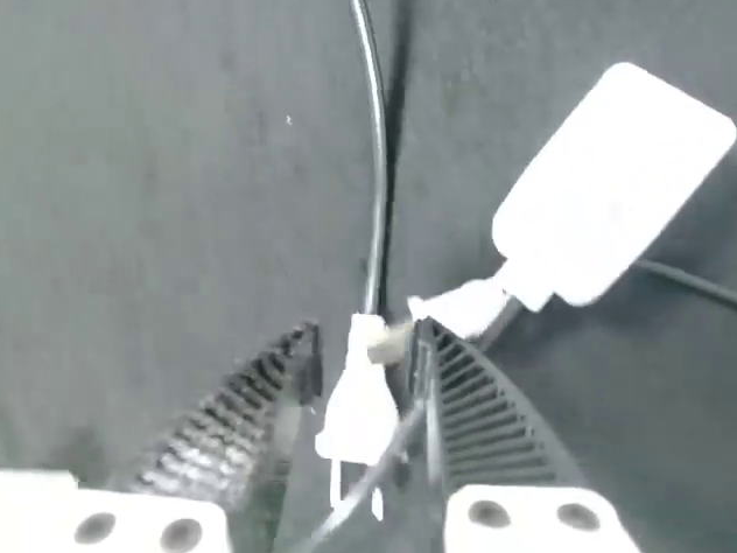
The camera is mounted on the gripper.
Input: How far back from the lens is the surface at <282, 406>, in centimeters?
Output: 10.2 centimeters.
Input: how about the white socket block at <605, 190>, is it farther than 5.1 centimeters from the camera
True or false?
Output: True.
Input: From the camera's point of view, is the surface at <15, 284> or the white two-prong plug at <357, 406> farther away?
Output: The surface at <15, 284>.
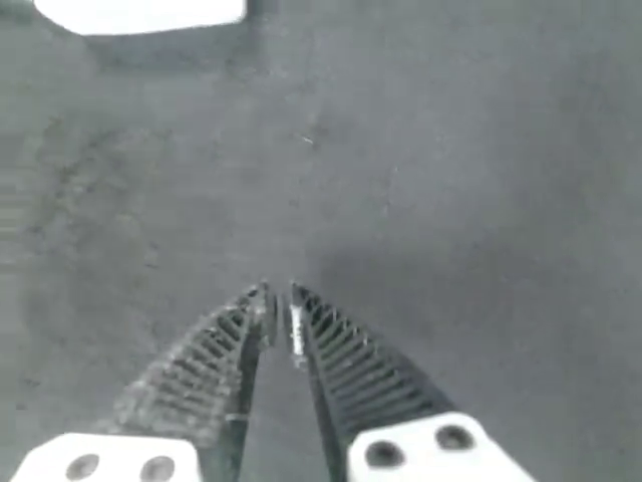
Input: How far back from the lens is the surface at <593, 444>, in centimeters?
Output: 17.1 centimeters.
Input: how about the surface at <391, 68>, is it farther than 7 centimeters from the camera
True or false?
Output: True.
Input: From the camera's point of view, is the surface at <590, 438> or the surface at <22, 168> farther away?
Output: The surface at <590, 438>.
